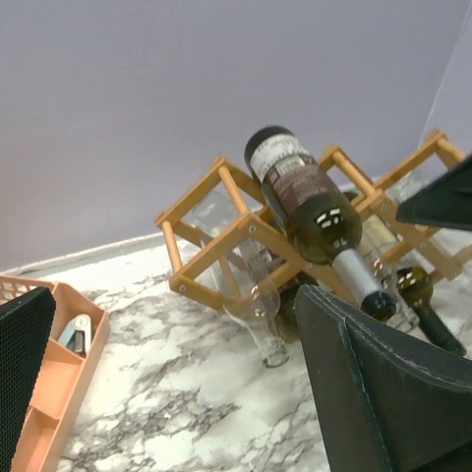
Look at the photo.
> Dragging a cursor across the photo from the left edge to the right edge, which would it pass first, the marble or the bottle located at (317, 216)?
The marble.
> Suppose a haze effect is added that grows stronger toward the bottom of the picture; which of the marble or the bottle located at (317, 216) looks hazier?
The marble.
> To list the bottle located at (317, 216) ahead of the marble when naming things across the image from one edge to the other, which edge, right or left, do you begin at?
Right.
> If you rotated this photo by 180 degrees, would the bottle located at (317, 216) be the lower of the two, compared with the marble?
Yes.
